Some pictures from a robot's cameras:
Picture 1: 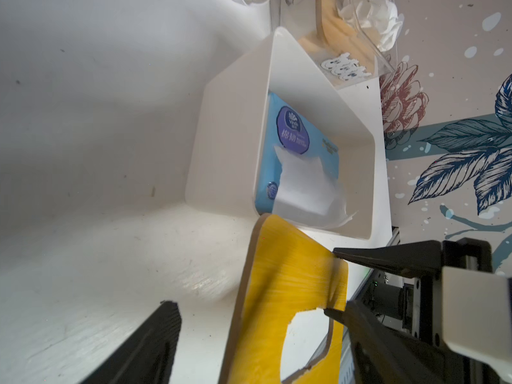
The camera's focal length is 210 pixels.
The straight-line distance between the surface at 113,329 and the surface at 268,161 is 16.0cm.
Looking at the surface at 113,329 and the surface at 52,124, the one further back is the surface at 113,329.
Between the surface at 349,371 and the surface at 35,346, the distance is 44.1cm.
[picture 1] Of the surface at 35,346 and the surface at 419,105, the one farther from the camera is the surface at 419,105.
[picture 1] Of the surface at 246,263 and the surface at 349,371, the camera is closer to the surface at 246,263.
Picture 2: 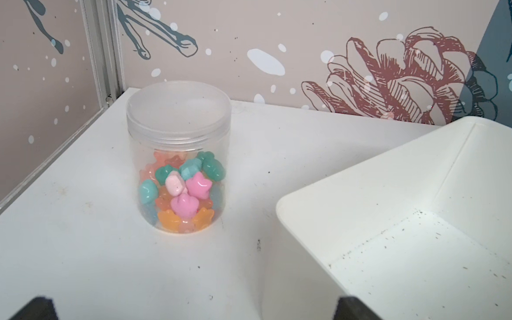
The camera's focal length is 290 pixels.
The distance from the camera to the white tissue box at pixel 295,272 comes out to 16.1cm.
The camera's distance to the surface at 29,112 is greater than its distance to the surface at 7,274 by 13.0cm.
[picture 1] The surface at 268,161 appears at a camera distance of 16.8cm.
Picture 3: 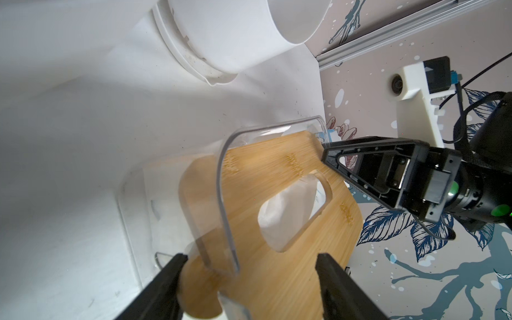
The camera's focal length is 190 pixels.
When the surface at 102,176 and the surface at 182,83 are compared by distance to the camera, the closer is the surface at 102,176.
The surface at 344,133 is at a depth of 69.6cm.
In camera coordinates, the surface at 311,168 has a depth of 18.0cm.
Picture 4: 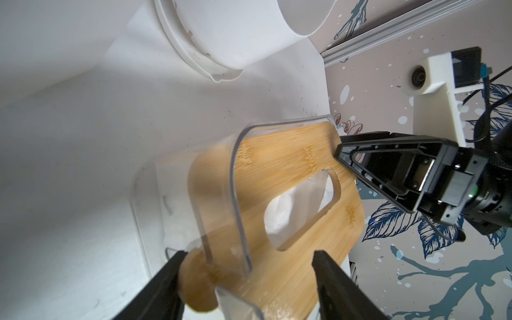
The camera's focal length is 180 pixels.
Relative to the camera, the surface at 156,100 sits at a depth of 15.2cm.
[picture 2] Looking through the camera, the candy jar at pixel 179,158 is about 21.1cm away.
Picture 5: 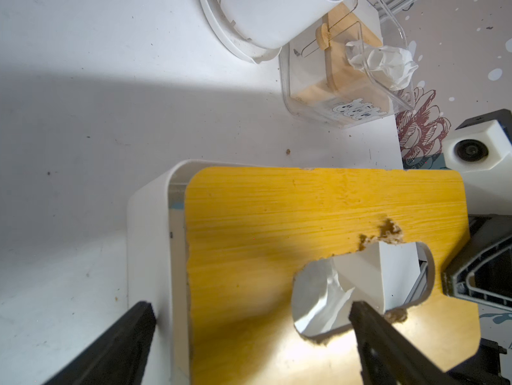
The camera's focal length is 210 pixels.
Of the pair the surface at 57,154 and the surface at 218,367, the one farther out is the surface at 57,154.
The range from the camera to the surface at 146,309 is 8.8cm.
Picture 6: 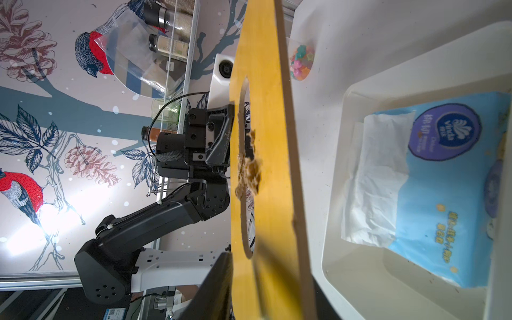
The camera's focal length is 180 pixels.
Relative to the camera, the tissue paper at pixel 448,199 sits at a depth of 13.4cm.
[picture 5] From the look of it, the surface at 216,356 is 8.2cm from the camera.
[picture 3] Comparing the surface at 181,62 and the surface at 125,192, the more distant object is the surface at 181,62.
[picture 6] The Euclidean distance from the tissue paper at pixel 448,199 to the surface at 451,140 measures 4.2cm.
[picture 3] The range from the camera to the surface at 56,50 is 7.3cm.
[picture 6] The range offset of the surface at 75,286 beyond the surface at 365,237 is 44.7cm.
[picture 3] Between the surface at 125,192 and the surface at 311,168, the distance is 15.6cm.
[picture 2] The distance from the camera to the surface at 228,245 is 25.5cm.
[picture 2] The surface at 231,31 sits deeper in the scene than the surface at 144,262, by 22.1cm.
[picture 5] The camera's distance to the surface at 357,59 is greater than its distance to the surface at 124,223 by 6.8cm.
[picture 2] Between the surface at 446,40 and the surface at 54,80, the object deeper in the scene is the surface at 446,40.
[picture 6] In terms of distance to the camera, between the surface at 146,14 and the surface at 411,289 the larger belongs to the surface at 146,14.
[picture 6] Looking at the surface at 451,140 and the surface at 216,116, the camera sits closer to the surface at 451,140.
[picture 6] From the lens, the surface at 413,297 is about 19.5cm away.
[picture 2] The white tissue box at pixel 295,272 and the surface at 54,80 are 40.3cm apart.
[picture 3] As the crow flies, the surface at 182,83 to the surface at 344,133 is 65.1cm.
